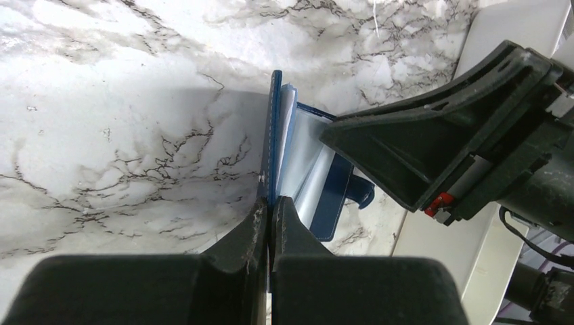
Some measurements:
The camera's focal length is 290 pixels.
<question>I want the one farther from the camera, the point at (196, 222) or the point at (99, 31).
A) the point at (99, 31)
B) the point at (196, 222)</question>
<answer>B</answer>
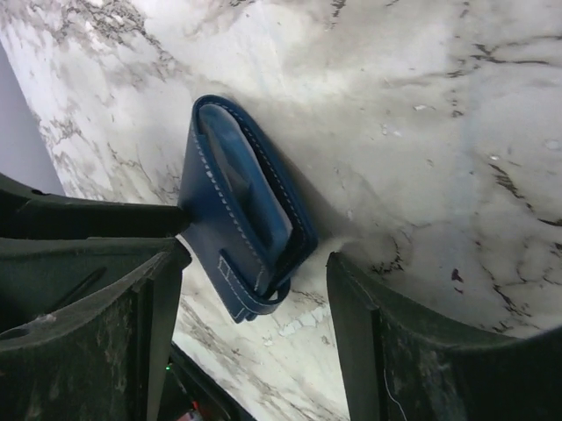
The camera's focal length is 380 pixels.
<question>I want the one farther from the camera, the point at (353, 314) or the point at (91, 375).
A) the point at (91, 375)
B) the point at (353, 314)</question>
<answer>B</answer>
